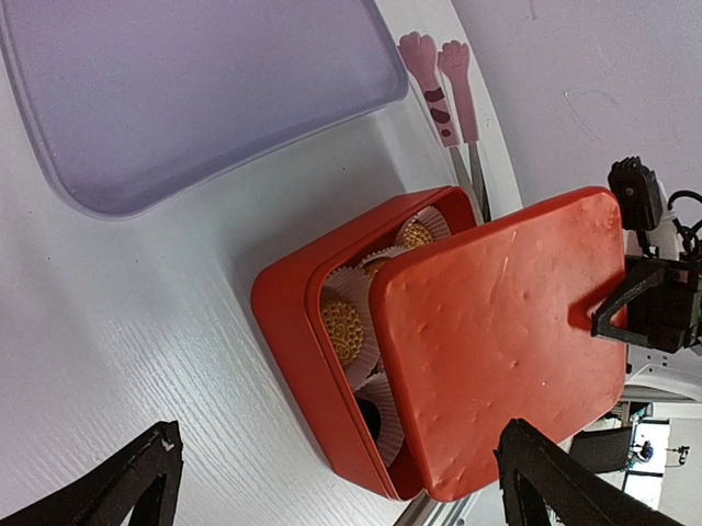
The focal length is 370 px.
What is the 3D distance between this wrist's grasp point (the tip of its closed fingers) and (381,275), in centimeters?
10.3

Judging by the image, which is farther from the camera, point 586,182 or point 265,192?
point 586,182

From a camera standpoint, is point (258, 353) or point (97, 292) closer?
point (97, 292)

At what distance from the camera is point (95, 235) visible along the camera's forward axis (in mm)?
156

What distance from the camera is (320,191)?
0.259 metres

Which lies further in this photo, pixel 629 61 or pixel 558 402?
pixel 629 61

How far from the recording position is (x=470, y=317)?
7.52 inches

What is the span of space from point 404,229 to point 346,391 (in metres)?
0.146

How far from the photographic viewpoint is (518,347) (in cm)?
19.9

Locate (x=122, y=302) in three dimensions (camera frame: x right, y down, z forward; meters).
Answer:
(-0.109, 0.023, 0.164)

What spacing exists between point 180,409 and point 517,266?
0.658 ft

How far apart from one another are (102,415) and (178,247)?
98 mm

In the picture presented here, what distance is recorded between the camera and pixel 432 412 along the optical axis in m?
0.197

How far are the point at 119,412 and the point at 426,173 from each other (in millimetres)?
322

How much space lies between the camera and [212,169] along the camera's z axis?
201 mm

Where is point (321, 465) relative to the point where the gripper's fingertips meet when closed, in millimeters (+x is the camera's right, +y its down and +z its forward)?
(-13, 99, 150)

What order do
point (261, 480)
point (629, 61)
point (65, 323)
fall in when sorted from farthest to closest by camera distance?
point (629, 61)
point (261, 480)
point (65, 323)

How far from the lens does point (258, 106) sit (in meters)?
0.224

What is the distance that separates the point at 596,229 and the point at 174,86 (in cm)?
27.0

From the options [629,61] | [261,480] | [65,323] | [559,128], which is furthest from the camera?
[559,128]

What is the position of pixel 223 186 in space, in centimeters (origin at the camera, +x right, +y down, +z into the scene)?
(-6.8, -4.0, 20.7)

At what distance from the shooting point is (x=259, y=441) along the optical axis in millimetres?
211

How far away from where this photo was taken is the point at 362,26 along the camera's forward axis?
30.0cm

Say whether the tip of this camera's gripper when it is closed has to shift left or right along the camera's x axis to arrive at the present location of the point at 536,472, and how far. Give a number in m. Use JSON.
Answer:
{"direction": "right", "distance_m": 0.047}

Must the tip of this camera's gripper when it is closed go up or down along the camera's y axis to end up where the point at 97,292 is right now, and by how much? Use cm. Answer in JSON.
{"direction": "up", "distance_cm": 3.5}

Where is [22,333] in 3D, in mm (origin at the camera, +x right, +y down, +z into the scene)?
(-147, 36, 127)

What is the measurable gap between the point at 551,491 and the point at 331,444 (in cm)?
18.7
